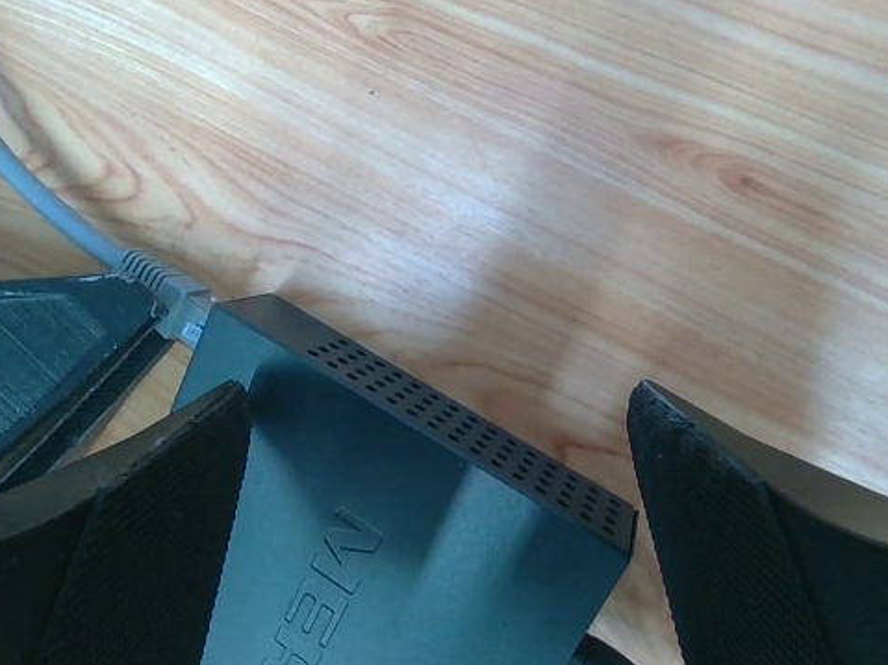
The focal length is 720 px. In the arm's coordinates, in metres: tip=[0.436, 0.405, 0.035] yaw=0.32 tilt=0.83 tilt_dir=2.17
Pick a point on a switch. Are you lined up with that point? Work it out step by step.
Switch: pixel (418, 588)
Going straight down, the gripper lands at: (440, 404)
Offset right in the image ≈ -0.001 m
Offset up in the image ≈ -0.034 m
Image right, in the arm's axes = (cos(yaw), sin(yaw)) = (cos(0.32), sin(0.32)) = (0.949, 0.315)
Image up, in the arm's axes = (-sin(yaw), cos(yaw)) = (-0.315, 0.949)
Move = offset right × image right + offset up × image up = -0.001 × (0.949, 0.315) + (-0.034) × (-0.315, 0.949) = (0.010, -0.033) m
Goal = tip + move = (0.436, 0.405) + (0.010, -0.033) = (0.446, 0.372) m
Length of the move = √(0.010² + (-0.033)²) = 0.034 m
Lined up (within 0.02 m)? 0.034 ≥ 0.02, so no
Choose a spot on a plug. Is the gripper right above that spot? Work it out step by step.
Plug: pixel (180, 310)
Going straight down, the gripper lands at: (440, 404)
Offset right in the image ≈ -0.061 m
Offset up in the image ≈ 0.018 m
Image right, in the arm's axes = (cos(yaw), sin(yaw)) = (cos(0.32), sin(0.32)) = (0.949, 0.315)
Image up, in the arm's axes = (-sin(yaw), cos(yaw)) = (-0.315, 0.949)
Move = offset right × image right + offset up × image up = -0.061 × (0.949, 0.315) + 0.018 × (-0.315, 0.949) = (-0.064, -0.002) m
Goal = tip + move = (0.436, 0.405) + (-0.064, -0.002) = (0.372, 0.403) m
Length of the move = √((-0.064)² + (-0.002)²) = 0.064 m
Lined up (within 0.02 m)? 0.064 ≥ 0.02, so no
